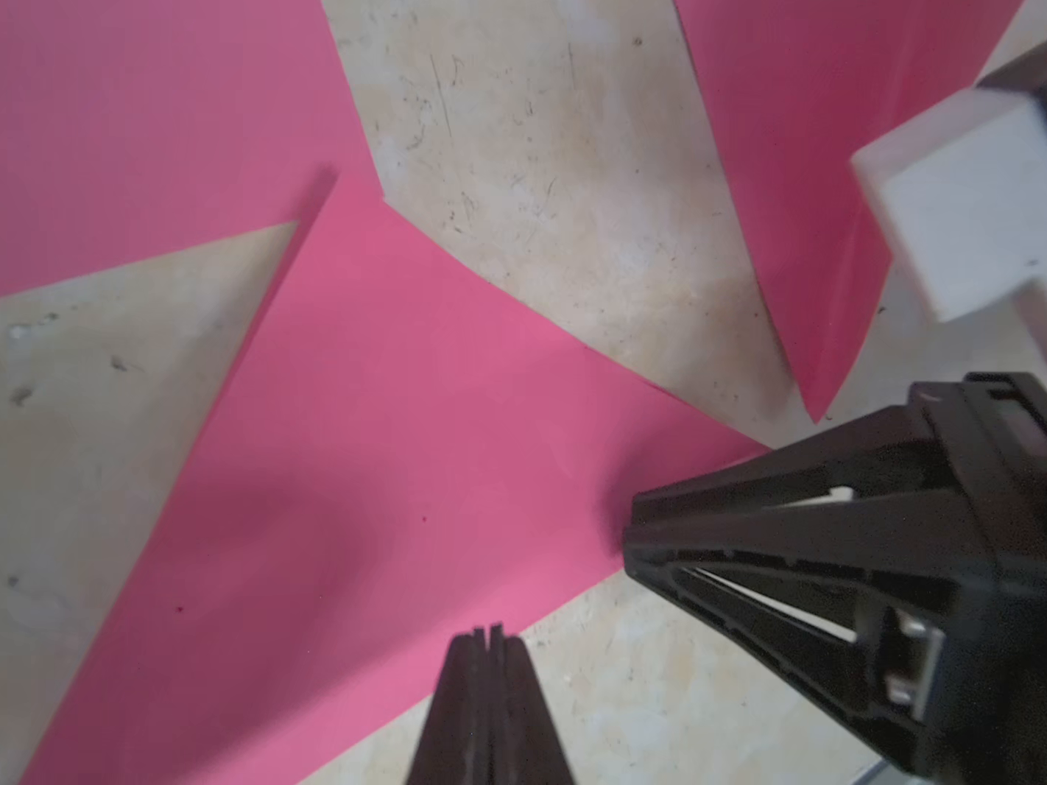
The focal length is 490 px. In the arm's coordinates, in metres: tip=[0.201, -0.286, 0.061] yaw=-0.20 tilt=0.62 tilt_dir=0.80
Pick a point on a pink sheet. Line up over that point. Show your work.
Pink sheet: pixel (801, 65)
Where the gripper would land: (407, 559)
Error right in the picture: about 0.155 m
Error up in the picture: about 0.162 m
Picture right, in the arm's axes = (cos(yaw), sin(yaw)) = (cos(-0.20), sin(-0.20)) = (0.980, -0.199)
Picture up, in the arm's axes = (-sin(yaw), cos(yaw)) = (0.199, 0.980)
Move = error right * picture right + error up * picture up = 0.155 * (0.980, -0.199) + 0.162 * (0.199, 0.980) = (0.184, 0.128) m
Goal = tip + move = (0.201, -0.286) + (0.184, 0.128) = (0.385, -0.158) m
Length of the move = sqrt(0.184^2 + 0.128^2) = 0.224 m
Lined up before the move (within 0.02 m)? 0.224 >= 0.02, so no
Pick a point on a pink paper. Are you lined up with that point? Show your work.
Pink paper: pixel (422, 458)
Where the gripper would land: (407, 559)
Error right in the picture: about 0.005 m
Error up in the picture: about 0.026 m
Picture right, in the arm's axes = (cos(yaw), sin(yaw)) = (cos(-0.20), sin(-0.20)) = (0.980, -0.199)
Picture up, in the arm's axes = (-sin(yaw), cos(yaw)) = (0.199, 0.980)
Move = error right * picture right + error up * picture up = 0.005 * (0.980, -0.199) + 0.026 * (0.199, 0.980) = (0.010, 0.024) m
Goal = tip + move = (0.201, -0.286) + (0.010, 0.024) = (0.211, -0.262) m
Length of the move = sqrt(0.010^2 + 0.024^2) = 0.026 m
Lined up (within 0.02 m)? 0.026 >= 0.02, so no
